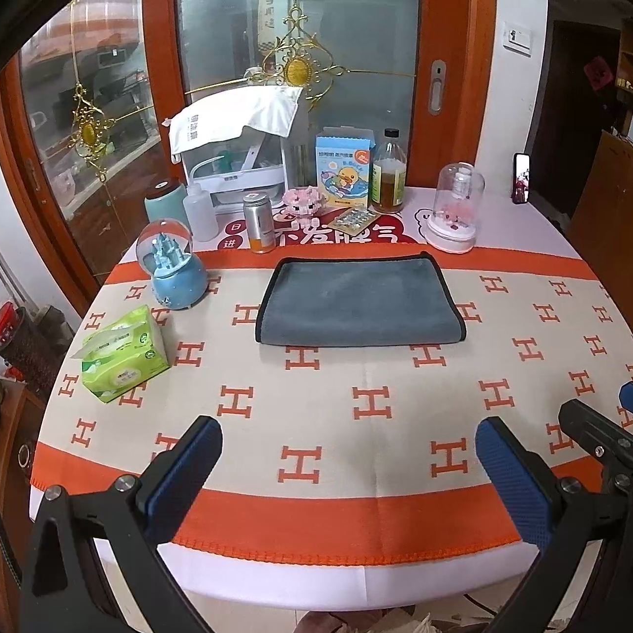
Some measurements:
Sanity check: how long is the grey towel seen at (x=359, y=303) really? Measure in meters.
Roughly 0.294 meters.
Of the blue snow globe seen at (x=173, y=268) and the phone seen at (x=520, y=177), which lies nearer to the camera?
The blue snow globe.
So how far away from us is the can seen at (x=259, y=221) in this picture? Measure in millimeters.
Roughly 506 millimeters.
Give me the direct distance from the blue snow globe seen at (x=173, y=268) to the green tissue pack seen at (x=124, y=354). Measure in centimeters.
Roughly 16.0 centimeters.
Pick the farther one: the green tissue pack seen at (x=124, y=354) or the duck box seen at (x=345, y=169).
The duck box.
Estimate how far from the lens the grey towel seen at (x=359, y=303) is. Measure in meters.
Roughly 0.454 meters.
